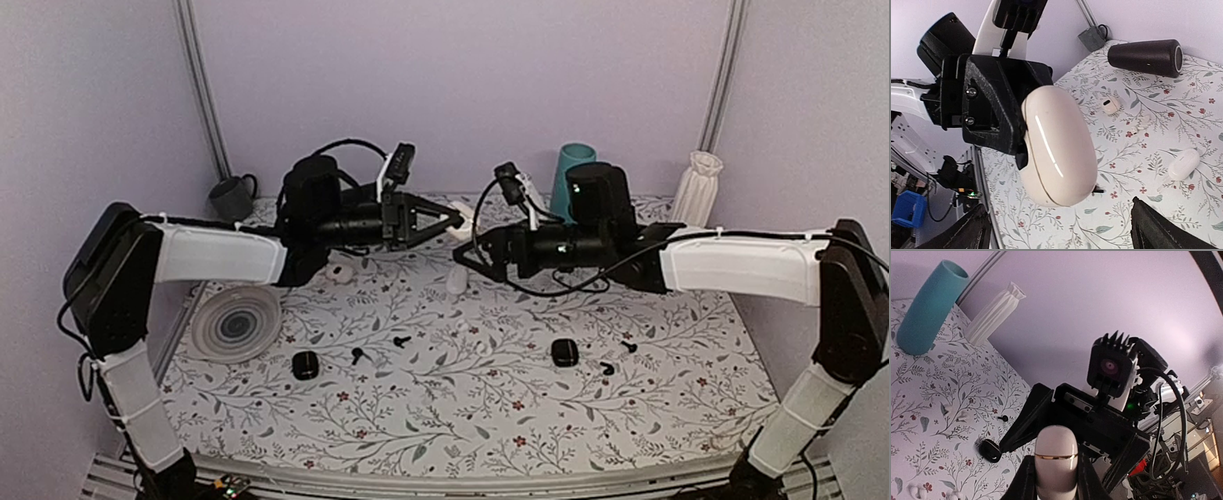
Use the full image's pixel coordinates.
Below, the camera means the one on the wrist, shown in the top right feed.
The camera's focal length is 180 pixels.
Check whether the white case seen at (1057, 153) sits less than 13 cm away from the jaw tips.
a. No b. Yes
b

